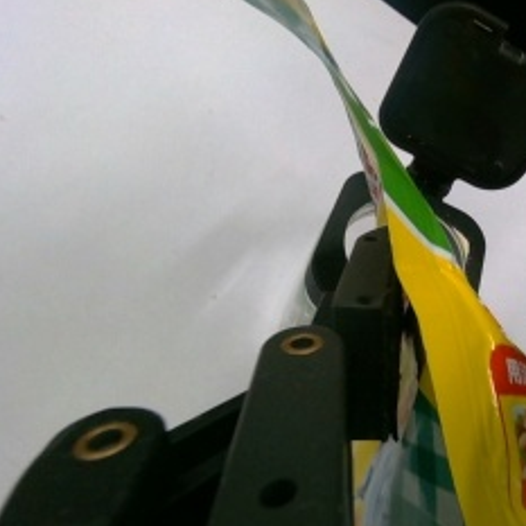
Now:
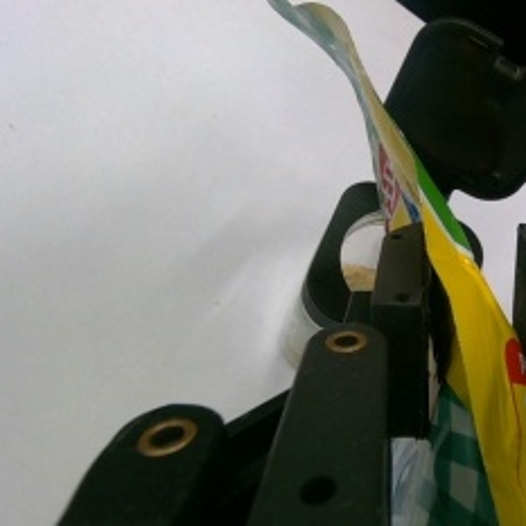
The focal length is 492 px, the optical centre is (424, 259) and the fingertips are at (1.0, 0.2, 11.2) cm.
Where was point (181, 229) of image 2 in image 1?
[177, 222]
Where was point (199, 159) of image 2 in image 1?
[195, 153]
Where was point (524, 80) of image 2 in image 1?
out of view
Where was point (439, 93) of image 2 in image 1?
[442, 79]
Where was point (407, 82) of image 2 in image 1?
[411, 68]
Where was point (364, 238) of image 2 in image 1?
[367, 227]
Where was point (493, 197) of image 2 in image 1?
[495, 187]
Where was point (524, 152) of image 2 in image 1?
out of view
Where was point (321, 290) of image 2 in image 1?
[326, 276]
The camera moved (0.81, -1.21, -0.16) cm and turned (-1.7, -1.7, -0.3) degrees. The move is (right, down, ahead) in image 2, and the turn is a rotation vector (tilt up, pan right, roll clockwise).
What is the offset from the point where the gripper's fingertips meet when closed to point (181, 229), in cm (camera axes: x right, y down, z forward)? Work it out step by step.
Match in image 1: (177, 222)
Lens distortion: small
With the camera's turn undone = (177, 222) rotated by (1.7, 1.7, 0.3) degrees = (195, 207)
Shift in y = 207 - 229 = -22 px
Pixels from centre = 207 - 259 = -52 px
Depth = (focal length * move down - pixels from centre * move ahead) / shift = (492 * (-1.21) - (-52) * (-0.16)) / (-22) = (-595.32 - 8.32) / (-22) = -603.64 / (-22) = 27.4 cm
Right of the camera = (x - centre x) * depth / focal length = (181 - 424) * 27.4 / 492 = -13.5 cm
Down from the camera = (y - centre y) * depth / focal length = (229 - 259) * 27.4 / 492 = -1.7 cm
From the fingertips = (right, down, depth) - fingertips = (-13.5, -1.7, 27.4) - (1.0, 0.2, 11.2) = (-14.5, -1.9, 16.2) cm
Is that point where the fingertips would close? no
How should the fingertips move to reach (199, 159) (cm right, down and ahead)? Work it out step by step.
Match in image 1: (195, 153)
Lens distortion: small
With the camera's turn undone = (195, 153) rotated by (1.7, 1.7, 0.3) degrees = (212, 138)
Shift in y = 138 - 159 = -21 px
Pixels from centre = 138 - 259 = -121 px
Depth = (focal length * move down - pixels from centre * move ahead) / shift = (492 * (-1.21) - (-121) * (-0.16)) / (-21) = (-595.32 - 19.36) / (-21) = -614.68 / (-21) = 29.3 cm
Right of the camera = (x - centre x) * depth / focal length = (199 - 424) * 29.3 / 492 = -13.4 cm
Down from the camera = (y - centre y) * depth / focal length = (159 - 259) * 29.3 / 492 = -6.0 cm
From the fingertips = (right, down, depth) - fingertips = (-13.4, -6.0, 29.3) - (1.0, 0.2, 11.2) = (-14.4, -6.2, 18.1) cm
Is that point where the fingertips would close? no
